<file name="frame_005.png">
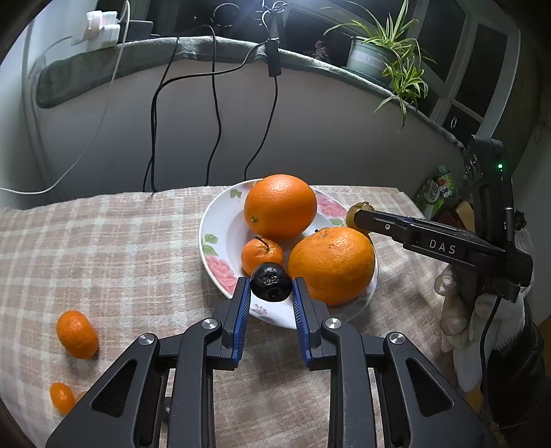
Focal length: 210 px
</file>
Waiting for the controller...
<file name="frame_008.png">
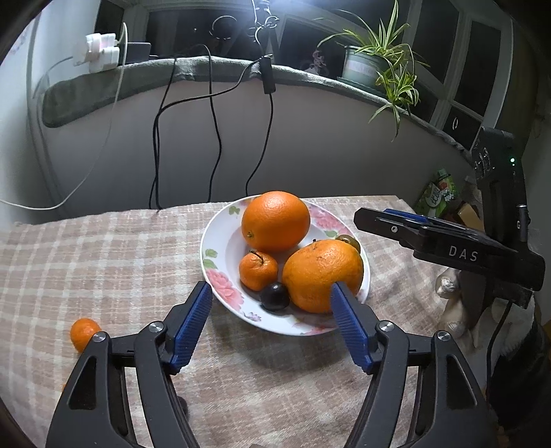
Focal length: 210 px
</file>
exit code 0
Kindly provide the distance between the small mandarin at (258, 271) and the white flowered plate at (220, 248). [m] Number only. 0.050
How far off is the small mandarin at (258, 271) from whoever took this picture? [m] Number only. 0.185
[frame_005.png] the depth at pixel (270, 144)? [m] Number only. 0.402
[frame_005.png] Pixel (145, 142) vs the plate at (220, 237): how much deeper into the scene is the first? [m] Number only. 0.120
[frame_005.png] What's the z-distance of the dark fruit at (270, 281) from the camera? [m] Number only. 0.116
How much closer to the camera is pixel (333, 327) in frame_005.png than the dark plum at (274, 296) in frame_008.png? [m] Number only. 0.096
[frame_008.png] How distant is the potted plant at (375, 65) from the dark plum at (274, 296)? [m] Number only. 0.538
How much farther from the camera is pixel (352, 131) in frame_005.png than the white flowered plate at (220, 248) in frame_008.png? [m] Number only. 0.214
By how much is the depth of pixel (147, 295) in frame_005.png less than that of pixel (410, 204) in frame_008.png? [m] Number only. 0.562
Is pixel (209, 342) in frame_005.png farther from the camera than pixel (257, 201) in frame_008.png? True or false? False
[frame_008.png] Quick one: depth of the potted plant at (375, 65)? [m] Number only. 0.346
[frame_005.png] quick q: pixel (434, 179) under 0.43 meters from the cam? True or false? False
